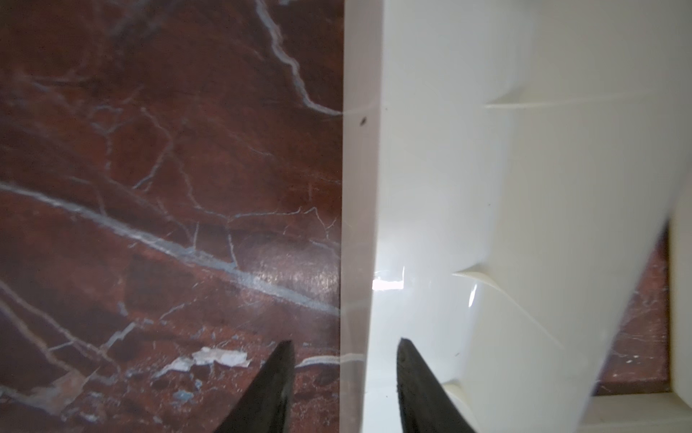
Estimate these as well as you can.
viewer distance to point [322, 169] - 11.8 centimeters
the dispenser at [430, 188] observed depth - 12.7 centimeters
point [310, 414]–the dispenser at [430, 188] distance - 16.3 centimeters
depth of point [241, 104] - 10.6 centimeters
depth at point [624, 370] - 19.1 centimeters
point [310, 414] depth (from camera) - 16.8 centimeters
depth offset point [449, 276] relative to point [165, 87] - 4.4 centimeters
